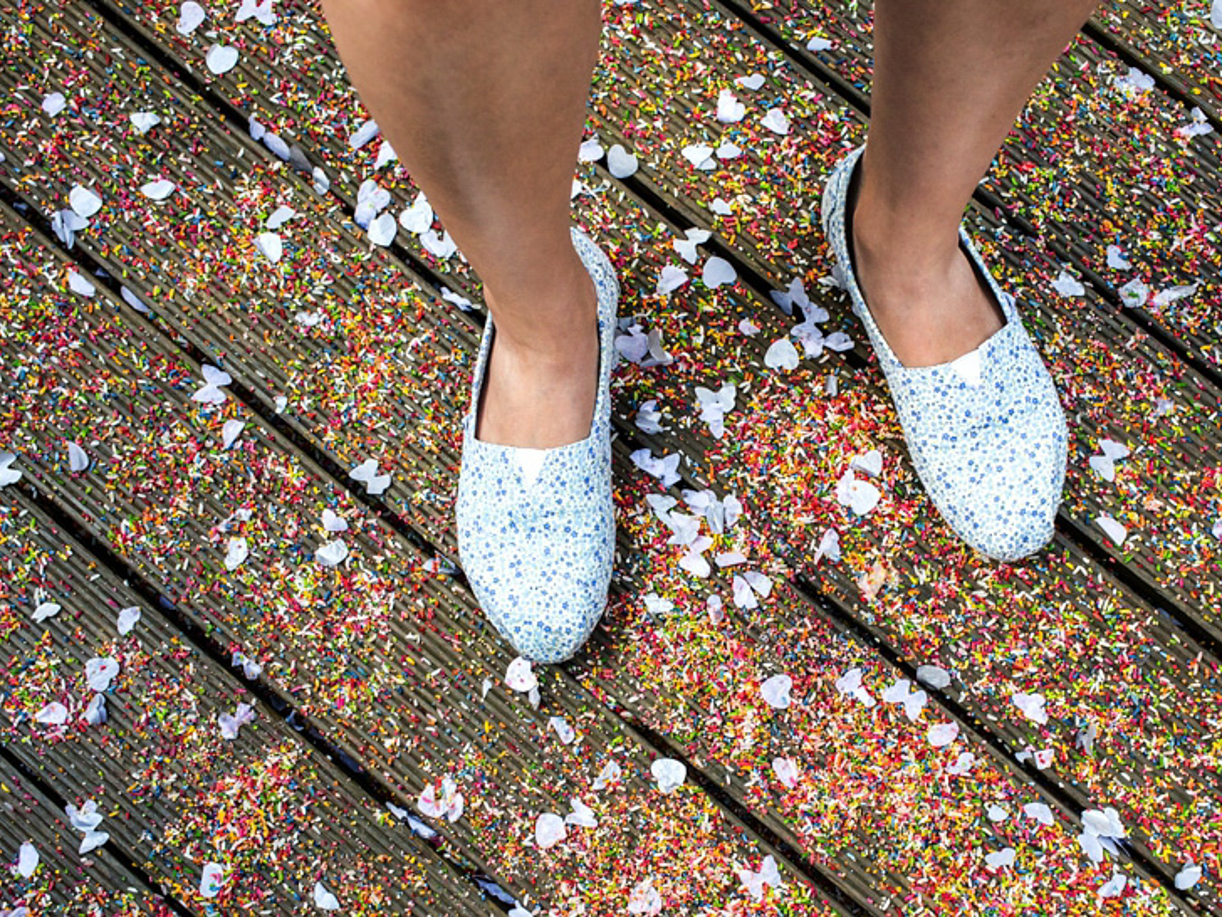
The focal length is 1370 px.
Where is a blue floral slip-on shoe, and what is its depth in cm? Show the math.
Location: (544, 509)
Endpoints: (524, 654), (578, 230)
Apparent size = sqrt((578 - 524)**2 + (654 - 230)**2) = 427 px
Real size ~ 23.0 cm
Depth = focal length * real size / apparent size = 1370 * 23.0 / 427 = 73.8 cm
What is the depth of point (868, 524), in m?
0.783
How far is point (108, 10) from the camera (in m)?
0.827
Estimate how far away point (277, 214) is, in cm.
80.7
